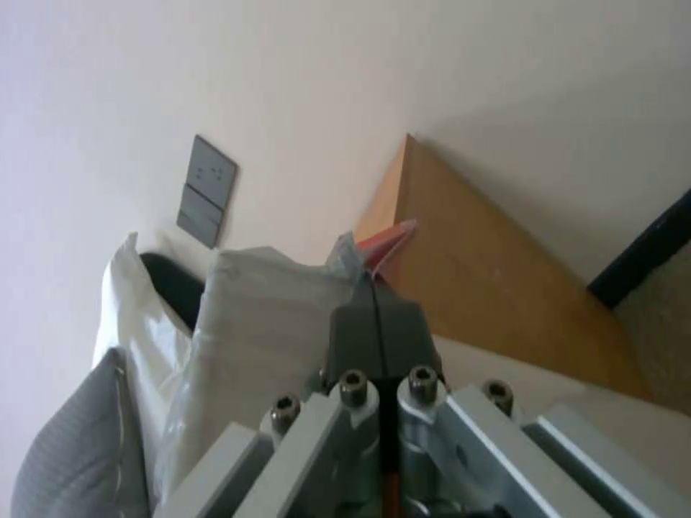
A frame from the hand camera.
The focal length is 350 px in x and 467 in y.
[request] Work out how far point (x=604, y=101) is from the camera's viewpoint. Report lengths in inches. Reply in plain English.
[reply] 19.7 inches.
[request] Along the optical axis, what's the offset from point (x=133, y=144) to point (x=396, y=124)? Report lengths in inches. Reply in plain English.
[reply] Close to -4.2 inches.
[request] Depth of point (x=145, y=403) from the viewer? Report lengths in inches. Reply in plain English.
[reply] About 26.5 inches from the camera.
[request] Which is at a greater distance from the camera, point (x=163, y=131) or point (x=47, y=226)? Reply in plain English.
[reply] Point (x=47, y=226) lies farther out.
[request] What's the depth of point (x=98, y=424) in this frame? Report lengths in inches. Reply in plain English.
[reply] Maybe 24.8 inches.
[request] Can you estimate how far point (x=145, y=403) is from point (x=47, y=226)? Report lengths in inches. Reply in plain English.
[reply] ~16.6 inches
